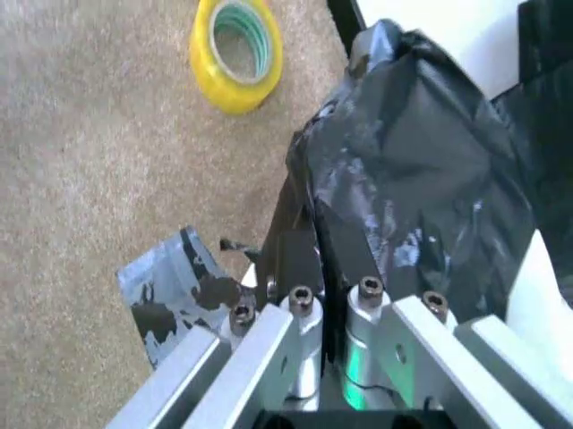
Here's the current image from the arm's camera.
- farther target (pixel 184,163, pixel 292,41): pixel 292,41
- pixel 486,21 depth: 383 millimeters
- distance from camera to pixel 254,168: 428 millimeters
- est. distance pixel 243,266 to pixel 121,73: 236 millimeters
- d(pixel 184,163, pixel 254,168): 100 millimeters
